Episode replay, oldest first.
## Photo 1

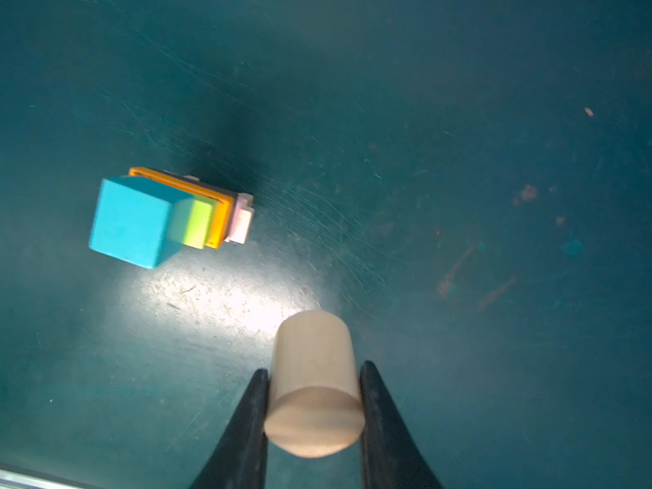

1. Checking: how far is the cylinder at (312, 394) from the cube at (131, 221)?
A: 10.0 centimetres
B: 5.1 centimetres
A
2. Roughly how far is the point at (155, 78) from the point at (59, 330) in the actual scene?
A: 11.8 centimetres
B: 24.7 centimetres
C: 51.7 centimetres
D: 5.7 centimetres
B
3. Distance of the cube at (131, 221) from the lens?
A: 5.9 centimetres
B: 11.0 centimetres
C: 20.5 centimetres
B
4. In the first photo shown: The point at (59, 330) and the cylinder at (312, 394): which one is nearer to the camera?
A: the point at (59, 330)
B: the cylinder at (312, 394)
B
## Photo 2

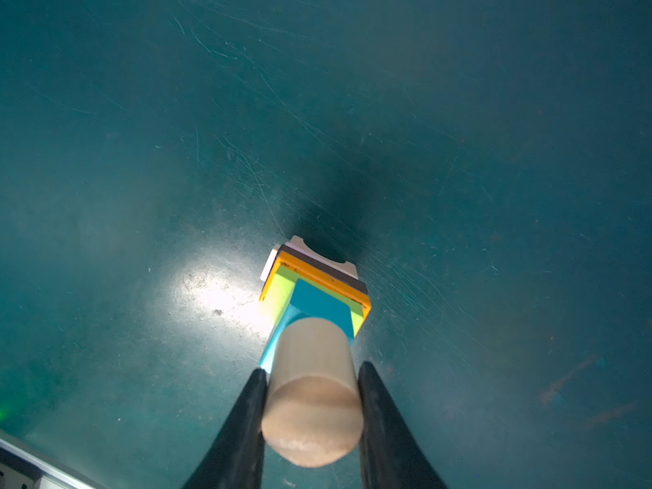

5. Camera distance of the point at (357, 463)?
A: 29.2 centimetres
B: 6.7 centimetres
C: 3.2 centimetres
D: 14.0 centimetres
A
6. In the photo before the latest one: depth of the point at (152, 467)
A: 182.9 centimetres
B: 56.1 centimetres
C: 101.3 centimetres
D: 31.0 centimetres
D
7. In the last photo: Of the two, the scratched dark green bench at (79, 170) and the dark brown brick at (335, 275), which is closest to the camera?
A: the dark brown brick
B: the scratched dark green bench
A
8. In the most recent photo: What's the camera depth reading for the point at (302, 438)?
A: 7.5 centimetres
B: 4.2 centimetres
A
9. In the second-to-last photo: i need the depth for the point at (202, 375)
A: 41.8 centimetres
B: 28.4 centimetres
B
